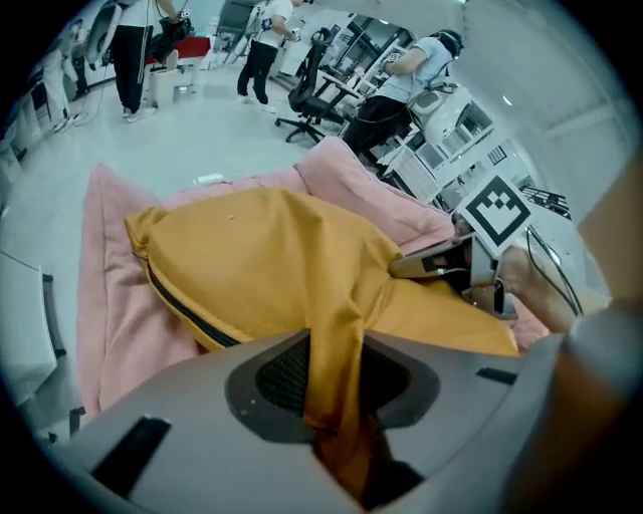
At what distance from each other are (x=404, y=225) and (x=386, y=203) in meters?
0.07

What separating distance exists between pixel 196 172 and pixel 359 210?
3.538 ft

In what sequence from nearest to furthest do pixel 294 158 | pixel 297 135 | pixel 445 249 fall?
pixel 445 249, pixel 294 158, pixel 297 135

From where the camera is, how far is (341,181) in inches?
14.84

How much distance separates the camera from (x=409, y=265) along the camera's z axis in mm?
181

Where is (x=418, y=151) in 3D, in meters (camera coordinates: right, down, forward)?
(1.047, -1.184, 1.330)

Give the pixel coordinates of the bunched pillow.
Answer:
[251,262]

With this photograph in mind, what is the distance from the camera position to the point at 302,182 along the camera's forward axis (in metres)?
0.44

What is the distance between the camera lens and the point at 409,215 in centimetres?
34.9

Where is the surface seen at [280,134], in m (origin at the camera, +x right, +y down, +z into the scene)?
(-0.466, -1.322, 1.333)

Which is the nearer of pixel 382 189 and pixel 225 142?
pixel 382 189

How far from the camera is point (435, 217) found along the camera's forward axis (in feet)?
1.08

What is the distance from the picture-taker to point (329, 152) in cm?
38.3

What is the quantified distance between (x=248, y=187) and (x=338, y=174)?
0.25m

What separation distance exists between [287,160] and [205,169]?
695 millimetres

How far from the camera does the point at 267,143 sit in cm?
117.7

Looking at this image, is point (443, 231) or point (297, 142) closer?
point (443, 231)

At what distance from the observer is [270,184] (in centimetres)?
39.9
